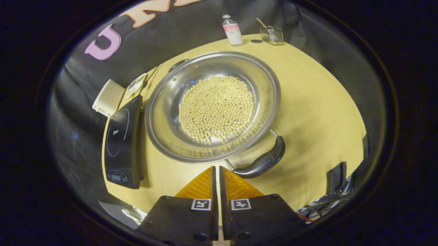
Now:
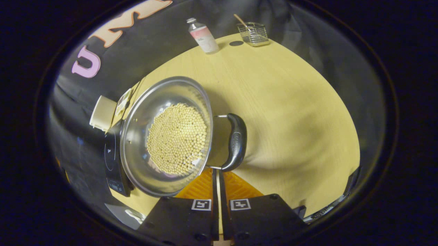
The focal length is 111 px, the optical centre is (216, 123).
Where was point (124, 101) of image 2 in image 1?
[138, 84]
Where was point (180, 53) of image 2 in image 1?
[202, 44]
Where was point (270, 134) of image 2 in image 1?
[302, 99]
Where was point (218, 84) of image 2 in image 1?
hidden
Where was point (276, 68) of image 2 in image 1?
[293, 61]
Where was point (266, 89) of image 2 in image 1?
[290, 72]
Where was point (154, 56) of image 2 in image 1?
[177, 43]
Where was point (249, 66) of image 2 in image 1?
[273, 57]
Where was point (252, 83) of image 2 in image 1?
[279, 67]
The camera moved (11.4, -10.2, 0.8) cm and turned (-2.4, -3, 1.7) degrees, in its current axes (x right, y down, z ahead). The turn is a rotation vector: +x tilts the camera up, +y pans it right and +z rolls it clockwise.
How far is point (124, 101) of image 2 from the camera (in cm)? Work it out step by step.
In image 1: (138, 84)
Lens distortion: too large to triangulate
Depth by eye ≈ 46.2 cm
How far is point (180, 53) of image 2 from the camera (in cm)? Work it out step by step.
In image 1: (202, 44)
Lens distortion: too large to triangulate
Depth by eye ≈ 43.3 cm
